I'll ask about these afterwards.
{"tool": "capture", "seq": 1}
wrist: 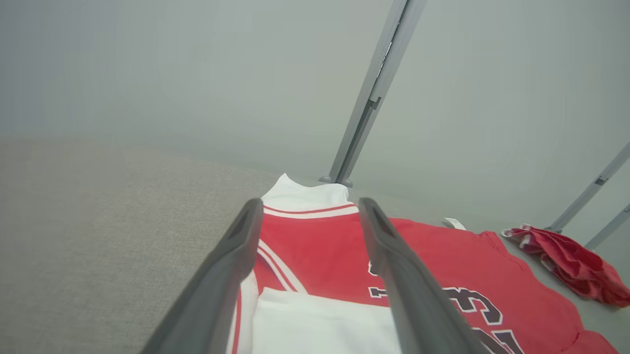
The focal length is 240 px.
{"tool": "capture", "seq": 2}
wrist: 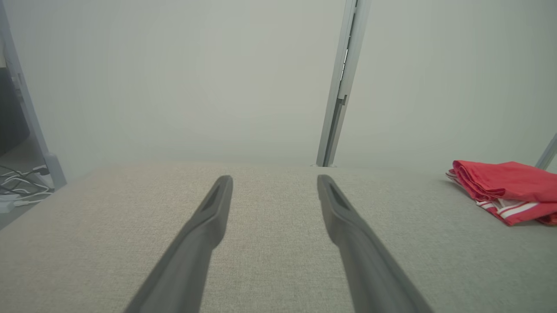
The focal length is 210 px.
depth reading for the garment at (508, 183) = 15.4 in.
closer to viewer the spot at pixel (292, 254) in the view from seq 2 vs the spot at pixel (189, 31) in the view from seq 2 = The spot at pixel (292, 254) in the view from seq 2.
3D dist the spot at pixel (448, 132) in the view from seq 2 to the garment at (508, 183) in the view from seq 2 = 19.1 in.
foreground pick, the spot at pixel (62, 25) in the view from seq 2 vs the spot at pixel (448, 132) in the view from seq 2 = The spot at pixel (62, 25) in the view from seq 2.
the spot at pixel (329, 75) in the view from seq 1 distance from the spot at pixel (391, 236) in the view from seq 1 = 23.2 in.
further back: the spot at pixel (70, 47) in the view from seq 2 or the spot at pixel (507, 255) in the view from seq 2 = The spot at pixel (70, 47) in the view from seq 2.
